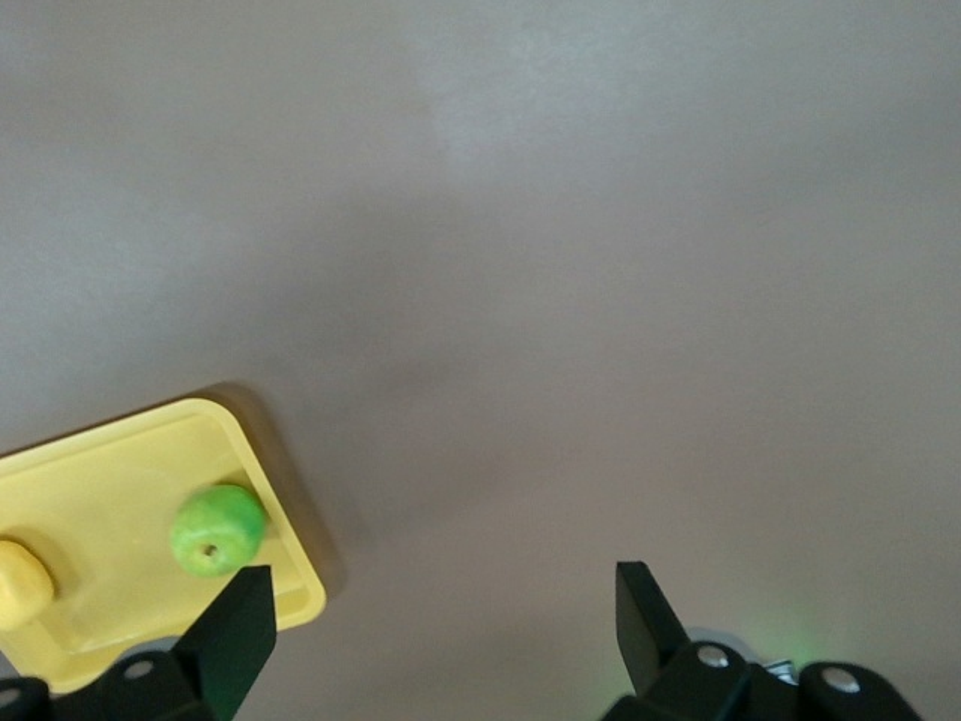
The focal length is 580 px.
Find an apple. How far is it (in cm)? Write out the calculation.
Pixel: (218, 529)
Edges: (218, 484), (218, 576)
Span in the image = 576 − 484 = 92 px
True span ≈ 8.3 cm
Distance from the camera = focal length × true span / span in the image = 580 × 8.3 / 92 = 52.3 cm
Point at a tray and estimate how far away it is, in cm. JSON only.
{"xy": [90, 496], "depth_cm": 57.1}
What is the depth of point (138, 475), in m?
0.56
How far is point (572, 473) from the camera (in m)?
0.59
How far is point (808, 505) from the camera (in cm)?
61.5
